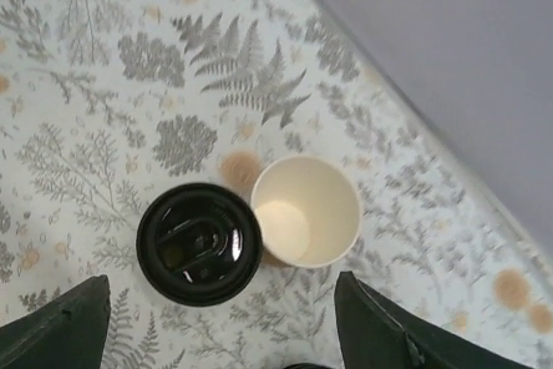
Tell me the sideways distance I'd have to cover to line up with the black lid seen at column 199, row 241. (Unit: m) Format: JSON Count left as positive. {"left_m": 0.018}
how far do the fingers have to go forward to get to the black lid seen at column 199, row 241
(Unit: m) Format: JSON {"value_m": 0.127}
